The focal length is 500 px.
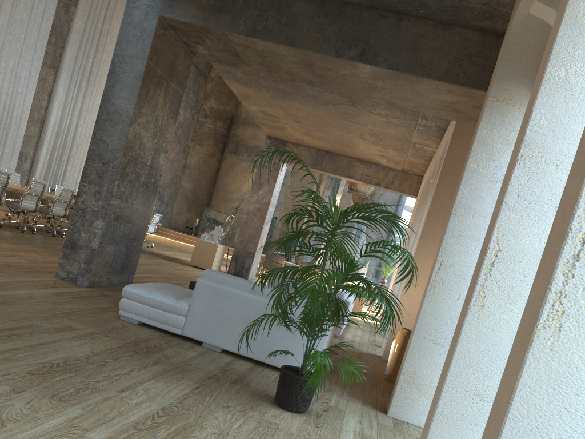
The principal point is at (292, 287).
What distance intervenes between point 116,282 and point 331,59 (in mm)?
3850

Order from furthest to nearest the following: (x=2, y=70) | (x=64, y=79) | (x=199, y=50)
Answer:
(x=64, y=79), (x=2, y=70), (x=199, y=50)

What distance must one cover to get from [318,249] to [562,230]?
117 inches

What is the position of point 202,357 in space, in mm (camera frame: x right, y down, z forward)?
(-789, 615, 4404)

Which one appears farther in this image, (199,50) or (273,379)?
(199,50)

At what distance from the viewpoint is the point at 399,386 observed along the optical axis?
168 inches

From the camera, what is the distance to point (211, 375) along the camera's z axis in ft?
13.0

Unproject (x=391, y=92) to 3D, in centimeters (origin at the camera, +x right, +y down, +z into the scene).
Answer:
(118, -233, 600)

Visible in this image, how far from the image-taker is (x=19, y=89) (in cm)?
1497

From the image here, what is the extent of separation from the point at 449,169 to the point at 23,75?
1375 centimetres

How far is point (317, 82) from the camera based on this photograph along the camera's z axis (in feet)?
21.0

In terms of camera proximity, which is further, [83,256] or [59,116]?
[59,116]

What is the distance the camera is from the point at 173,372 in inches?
148

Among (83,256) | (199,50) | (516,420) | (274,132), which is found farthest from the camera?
(274,132)

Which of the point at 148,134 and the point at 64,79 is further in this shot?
the point at 64,79

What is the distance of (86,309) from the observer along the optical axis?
16.1 feet

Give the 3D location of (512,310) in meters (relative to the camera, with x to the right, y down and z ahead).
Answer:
(1.00, 0.11, 2.28)

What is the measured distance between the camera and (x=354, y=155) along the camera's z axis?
1269cm

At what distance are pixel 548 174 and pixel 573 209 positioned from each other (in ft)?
3.36

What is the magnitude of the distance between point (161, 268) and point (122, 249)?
378cm

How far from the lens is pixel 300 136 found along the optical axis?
1232cm

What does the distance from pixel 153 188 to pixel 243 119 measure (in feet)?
73.0

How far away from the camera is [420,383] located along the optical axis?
13.9 feet
